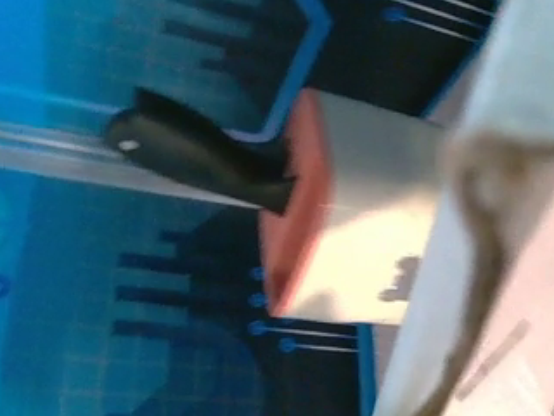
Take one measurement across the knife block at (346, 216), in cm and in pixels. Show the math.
Real size ~ 15.3 cm
Edges: (316, 319), (378, 108)
Size in pixels = sqrt((378 - 316)**2 + (319 - 108)**2) = 220 px
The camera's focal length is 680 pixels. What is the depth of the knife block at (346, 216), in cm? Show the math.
Depth = focal length * real size / size in pixels = 680 * 15.3 / 220 = 47.3 cm
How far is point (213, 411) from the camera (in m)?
0.78
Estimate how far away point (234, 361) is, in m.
0.81
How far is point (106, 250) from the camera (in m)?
0.80
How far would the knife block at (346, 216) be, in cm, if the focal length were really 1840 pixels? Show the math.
Depth = focal length * real size / size in pixels = 1840 * 15.3 / 220 = 128.0 cm
